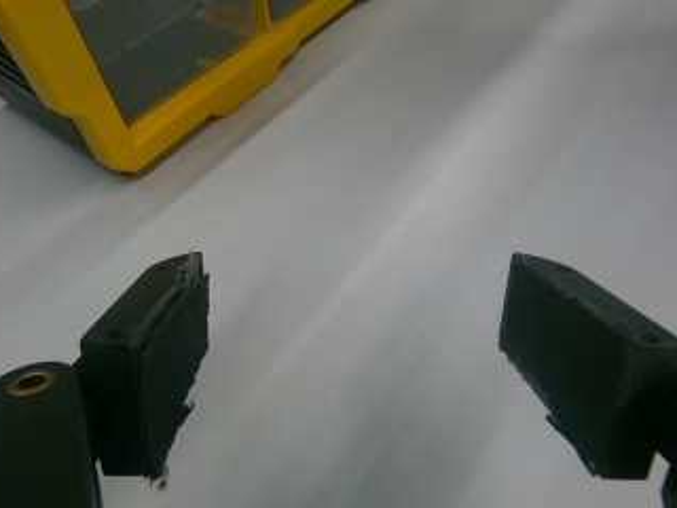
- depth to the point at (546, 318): 9.0cm
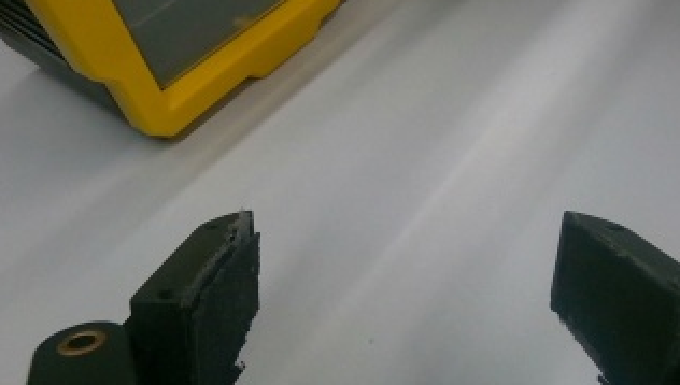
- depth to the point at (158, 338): 6.8cm
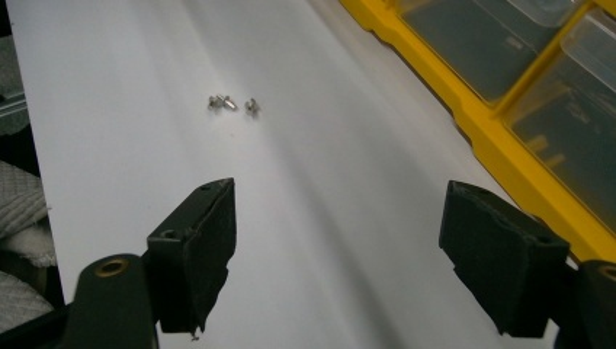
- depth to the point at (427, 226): 20.0cm
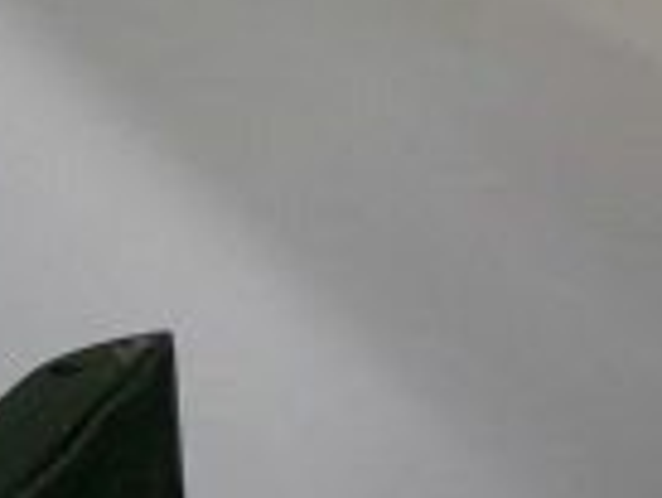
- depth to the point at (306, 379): 19.3cm
